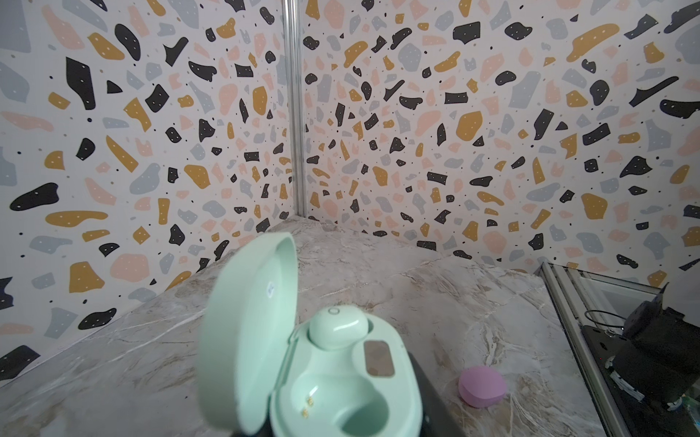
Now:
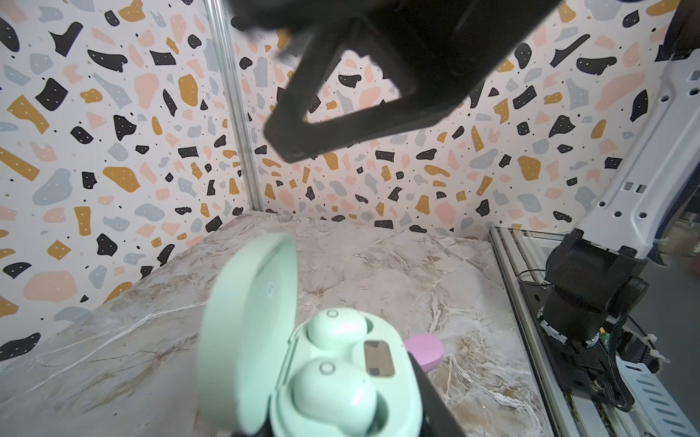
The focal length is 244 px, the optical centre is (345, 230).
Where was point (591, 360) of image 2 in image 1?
[675, 425]
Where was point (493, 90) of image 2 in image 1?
[562, 124]
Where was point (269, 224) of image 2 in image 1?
[315, 232]
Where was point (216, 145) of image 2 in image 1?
[274, 152]
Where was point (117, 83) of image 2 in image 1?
[206, 91]
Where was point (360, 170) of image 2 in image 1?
[409, 189]
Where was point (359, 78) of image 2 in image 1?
[420, 101]
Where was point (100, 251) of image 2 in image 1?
[171, 240]
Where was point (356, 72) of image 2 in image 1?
[417, 95]
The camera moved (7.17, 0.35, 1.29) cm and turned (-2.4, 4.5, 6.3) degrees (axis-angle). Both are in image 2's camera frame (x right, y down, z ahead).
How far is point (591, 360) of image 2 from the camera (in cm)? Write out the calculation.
Same point in image 1: (675, 425)
Lens distortion: small, but non-square pixels can throw off triangulation
Depth by eye ≈ 32.2 cm
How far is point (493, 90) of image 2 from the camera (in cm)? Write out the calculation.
Same point in image 1: (562, 124)
Lens distortion: small, but non-square pixels can throw off triangulation
Depth by eye ≈ 53.6 cm
